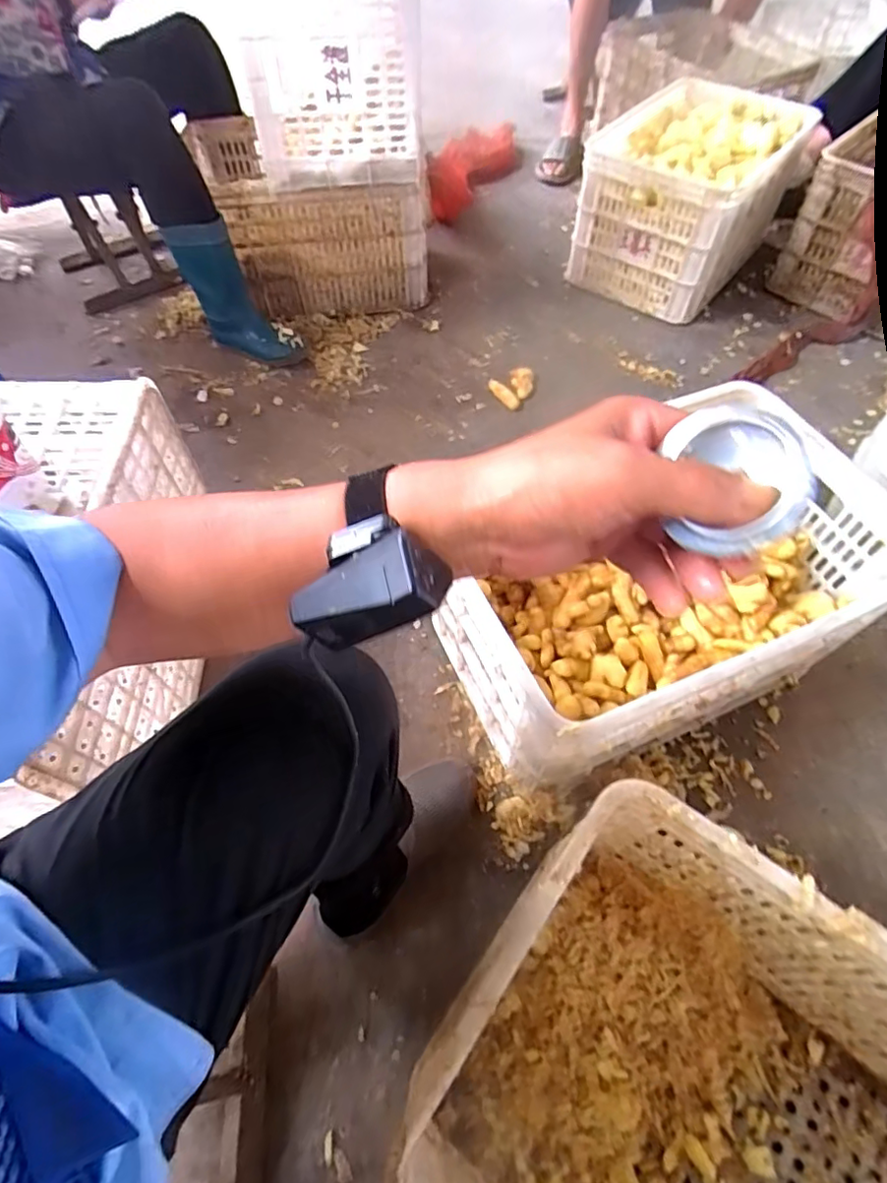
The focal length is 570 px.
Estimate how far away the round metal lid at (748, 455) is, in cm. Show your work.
Edge pixels: (660, 452), (806, 452)
Actual size ≈ 6.0 cm
Apparent size = 806 - 660 = 146 px
Distance from the camera = focal length × actual size / apparent size = 570 × 6.0 / 146 = 23.4 cm
